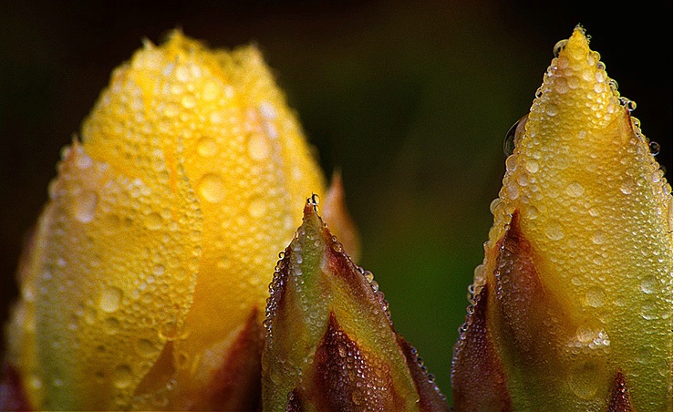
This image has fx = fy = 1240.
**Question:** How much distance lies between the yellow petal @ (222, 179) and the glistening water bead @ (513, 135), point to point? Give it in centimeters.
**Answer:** 2.2 centimeters

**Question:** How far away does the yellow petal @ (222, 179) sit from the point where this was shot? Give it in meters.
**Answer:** 0.092 meters

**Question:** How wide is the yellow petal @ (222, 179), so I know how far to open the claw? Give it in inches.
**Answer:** 0.7 inches

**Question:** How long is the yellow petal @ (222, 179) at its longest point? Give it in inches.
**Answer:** 1.0 inches

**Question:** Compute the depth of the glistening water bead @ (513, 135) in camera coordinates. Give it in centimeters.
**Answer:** 8.4 centimeters

